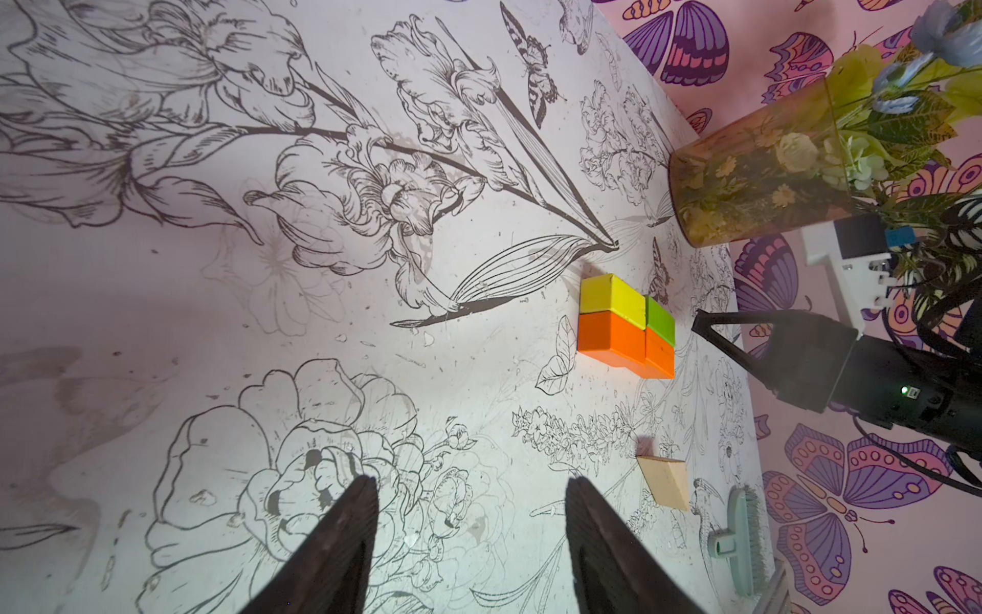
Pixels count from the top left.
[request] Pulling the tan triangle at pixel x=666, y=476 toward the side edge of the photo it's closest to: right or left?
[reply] right
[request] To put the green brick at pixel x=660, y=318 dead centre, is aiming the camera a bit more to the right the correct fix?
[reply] yes
